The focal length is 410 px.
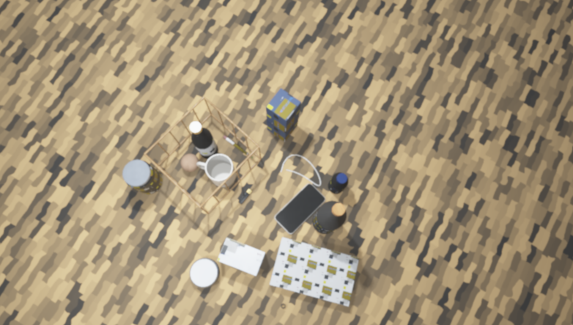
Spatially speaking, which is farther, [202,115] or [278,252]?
[202,115]

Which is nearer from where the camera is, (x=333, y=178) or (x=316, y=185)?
(x=333, y=178)

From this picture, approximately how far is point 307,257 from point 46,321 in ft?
2.55

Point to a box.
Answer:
[283, 114]

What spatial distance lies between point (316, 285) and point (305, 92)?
0.62 meters

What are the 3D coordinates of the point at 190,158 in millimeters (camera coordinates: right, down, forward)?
(-293, -11, 1265)

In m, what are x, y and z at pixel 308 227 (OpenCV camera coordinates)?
(0.067, 0.200, 1.279)

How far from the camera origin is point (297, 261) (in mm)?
1216

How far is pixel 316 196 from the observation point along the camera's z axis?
129.4cm

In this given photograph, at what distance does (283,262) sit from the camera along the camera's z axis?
121.5 centimetres

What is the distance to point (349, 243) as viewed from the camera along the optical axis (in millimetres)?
1270

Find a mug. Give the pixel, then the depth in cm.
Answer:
(219, 169), 131.1 cm

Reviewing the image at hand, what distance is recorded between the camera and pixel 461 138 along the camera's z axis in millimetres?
1362

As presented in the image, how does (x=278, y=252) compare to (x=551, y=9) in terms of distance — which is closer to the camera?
(x=278, y=252)

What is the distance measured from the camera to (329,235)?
1.27 meters

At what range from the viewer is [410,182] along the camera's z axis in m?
1.32

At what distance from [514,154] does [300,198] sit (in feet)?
2.37

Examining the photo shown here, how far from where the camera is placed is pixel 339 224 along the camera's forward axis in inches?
42.56

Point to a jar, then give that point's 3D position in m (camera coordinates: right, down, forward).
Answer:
(142,177), at (-0.407, 0.042, 1.169)

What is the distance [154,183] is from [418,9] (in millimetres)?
1087
